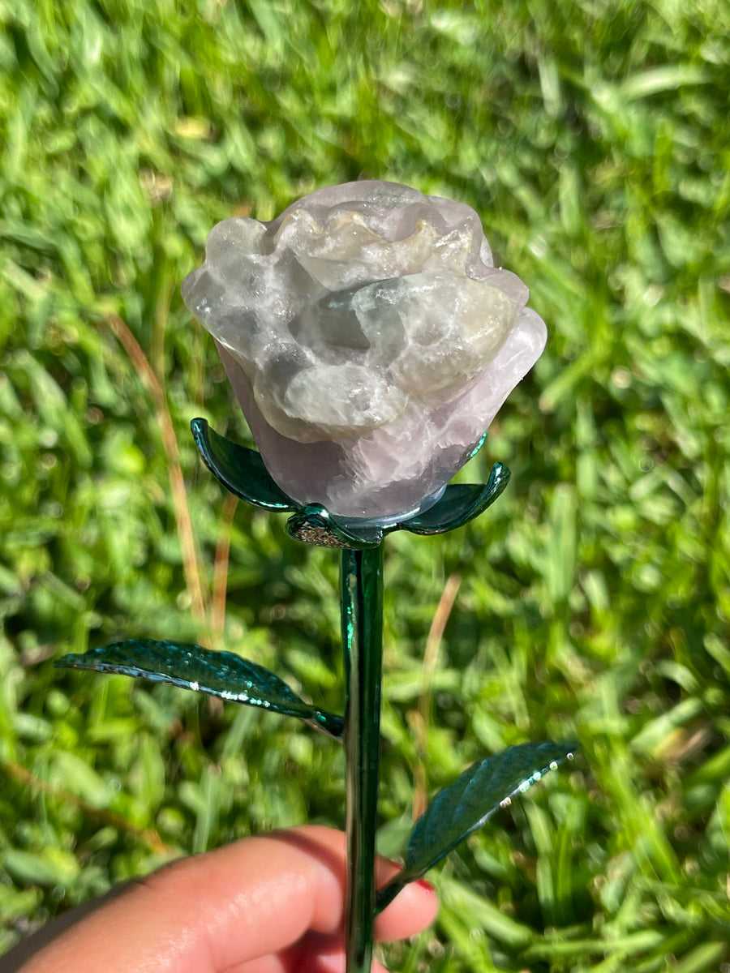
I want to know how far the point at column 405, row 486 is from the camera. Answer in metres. about 0.19 metres
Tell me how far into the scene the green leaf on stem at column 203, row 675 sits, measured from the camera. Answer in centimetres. about 20 centimetres
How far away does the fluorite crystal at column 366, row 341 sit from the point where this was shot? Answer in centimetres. about 18 centimetres
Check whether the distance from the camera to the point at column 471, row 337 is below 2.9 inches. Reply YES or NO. NO
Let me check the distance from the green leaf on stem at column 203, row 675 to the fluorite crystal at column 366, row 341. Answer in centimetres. about 5 centimetres
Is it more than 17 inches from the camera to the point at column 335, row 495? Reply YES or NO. NO
